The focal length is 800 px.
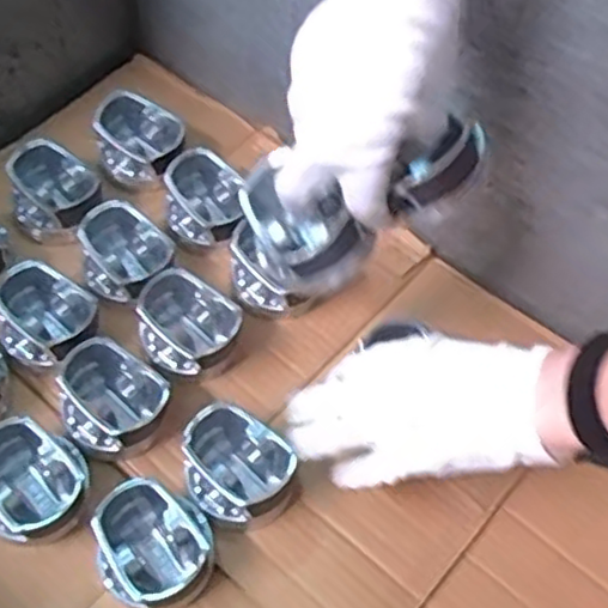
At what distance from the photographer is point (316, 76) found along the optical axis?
0.432m

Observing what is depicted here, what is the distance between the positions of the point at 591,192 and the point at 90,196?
0.370 metres

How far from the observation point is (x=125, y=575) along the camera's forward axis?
0.483 meters

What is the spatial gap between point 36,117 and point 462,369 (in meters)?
0.485

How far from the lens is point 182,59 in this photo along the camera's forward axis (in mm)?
746

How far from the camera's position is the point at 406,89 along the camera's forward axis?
15.85 inches

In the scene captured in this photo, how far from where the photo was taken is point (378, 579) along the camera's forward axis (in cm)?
53.5

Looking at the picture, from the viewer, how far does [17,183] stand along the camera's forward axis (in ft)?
2.085

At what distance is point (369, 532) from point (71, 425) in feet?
0.714

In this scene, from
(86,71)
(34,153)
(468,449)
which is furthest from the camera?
(86,71)

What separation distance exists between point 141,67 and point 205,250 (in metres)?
0.216

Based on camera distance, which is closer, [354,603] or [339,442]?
[339,442]

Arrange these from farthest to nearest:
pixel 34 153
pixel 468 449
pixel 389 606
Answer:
pixel 34 153, pixel 389 606, pixel 468 449

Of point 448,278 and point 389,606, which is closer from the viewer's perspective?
point 389,606

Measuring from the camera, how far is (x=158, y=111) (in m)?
0.681

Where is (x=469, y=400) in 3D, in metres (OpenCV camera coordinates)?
(0.091, 0.053, 0.452)

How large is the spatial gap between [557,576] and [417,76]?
35.0 centimetres

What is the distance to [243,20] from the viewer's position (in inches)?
25.99

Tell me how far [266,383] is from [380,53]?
11.28 inches

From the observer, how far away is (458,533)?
553 mm

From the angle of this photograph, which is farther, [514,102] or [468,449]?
[514,102]

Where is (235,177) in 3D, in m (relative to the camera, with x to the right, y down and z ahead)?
(-0.057, -0.103, 0.657)

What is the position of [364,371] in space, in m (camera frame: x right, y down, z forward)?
(0.035, 0.040, 0.476)
